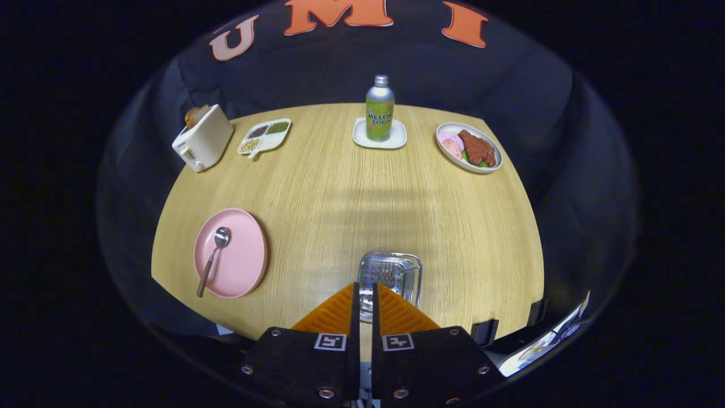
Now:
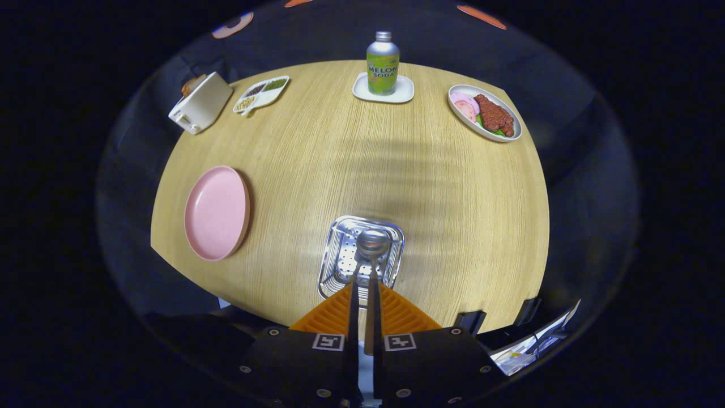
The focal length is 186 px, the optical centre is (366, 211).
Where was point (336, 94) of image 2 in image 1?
[338, 140]
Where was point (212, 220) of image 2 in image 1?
[226, 260]
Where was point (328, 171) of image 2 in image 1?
[340, 215]
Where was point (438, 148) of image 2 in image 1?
[432, 188]
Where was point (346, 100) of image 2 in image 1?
[348, 147]
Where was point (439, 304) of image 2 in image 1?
[454, 319]
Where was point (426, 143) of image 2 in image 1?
[422, 184]
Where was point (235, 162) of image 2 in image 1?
[246, 206]
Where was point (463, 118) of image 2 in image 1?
[450, 157]
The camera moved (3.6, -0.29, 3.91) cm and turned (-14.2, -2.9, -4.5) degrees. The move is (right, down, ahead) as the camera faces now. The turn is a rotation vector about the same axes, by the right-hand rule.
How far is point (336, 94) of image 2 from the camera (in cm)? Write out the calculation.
Match in image 1: (338, 140)
Lens distortion: too large to triangulate
Depth by eye ≈ 34.5 cm
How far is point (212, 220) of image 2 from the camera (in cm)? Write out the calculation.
Match in image 1: (226, 260)
Lens distortion: too large to triangulate
Depth by eye ≈ 28.8 cm
